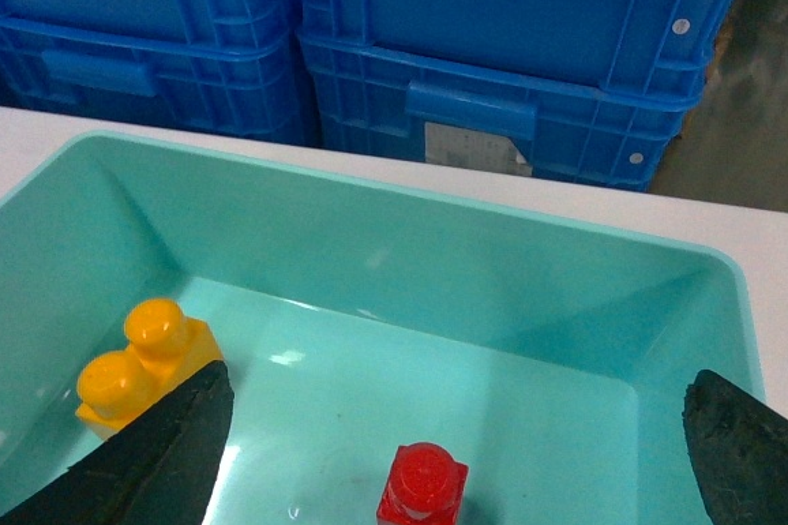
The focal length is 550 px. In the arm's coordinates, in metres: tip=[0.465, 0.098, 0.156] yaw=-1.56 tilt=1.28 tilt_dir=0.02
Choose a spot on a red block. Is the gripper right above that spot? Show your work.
Red block: pixel (424, 503)
Spot straight below the gripper: below the image
Gap right in the image ≈ -0.006 m
Gap up in the image ≈ 0.019 m
Image right, in the arm's axes = (cos(yaw), sin(yaw)) = (cos(-1.56), sin(-1.56)) = (0.011, -1.000)
Image up, in the arm's axes = (-sin(yaw), cos(yaw)) = (1.000, 0.011)
Move = gap right · image right + gap up · image up = -0.006 · (0.011, -1.000) + 0.019 · (1.000, 0.011) = (0.019, 0.006) m
Target = tip + move = (0.465, 0.098) + (0.019, 0.006) = (0.484, 0.104) m
Distance to move = √(0.019² + 0.006²) = 0.01992 m
Lined up (within 0.02 m)? 0.01992 < 0.02, so yes
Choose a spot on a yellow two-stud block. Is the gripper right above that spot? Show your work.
Yellow two-stud block: pixel (141, 363)
Spot straight below the gripper: below the image
Gap right in the image ≈ -0.135 m
Gap up in the image ≈ 0.080 m
Image right, in the arm's axes = (cos(yaw), sin(yaw)) = (cos(-1.56), sin(-1.56)) = (0.011, -1.000)
Image up, in the arm's axes = (-sin(yaw), cos(yaw)) = (1.000, 0.011)
Move = gap right · image right + gap up · image up = -0.135 · (0.011, -1.000) + 0.080 · (1.000, 0.011) = (0.079, 0.136) m
Target = tip + move = (0.465, 0.098) + (0.079, 0.136) = (0.544, 0.234) m
Distance to move = √(0.079² + 0.136²) = 0.157 m
Lined up (within 0.02 m)? 0.157 ≥ 0.02, so no
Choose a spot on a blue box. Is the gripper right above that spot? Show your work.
Blue box: pixel (357, 98)
Spot straight below the gripper: below the image
Gap right in the image ≈ -0.063 m
Gap up in the image ≈ 0.372 m
Image right, in the arm's axes = (cos(yaw), sin(yaw)) = (cos(-1.56), sin(-1.56)) = (0.011, -1.000)
Image up, in the arm's axes = (-sin(yaw), cos(yaw)) = (1.000, 0.011)
Move = gap right · image right + gap up · image up = -0.063 · (0.011, -1.000) + 0.372 · (1.000, 0.011) = (0.371, 0.067) m
Target = tip + move = (0.465, 0.098) + (0.371, 0.067) = (0.836, 0.165) m
Distance to move = √(0.371² + 0.067²) = 0.377 m
Lined up (within 0.02 m)? 0.377 ≥ 0.02, so no
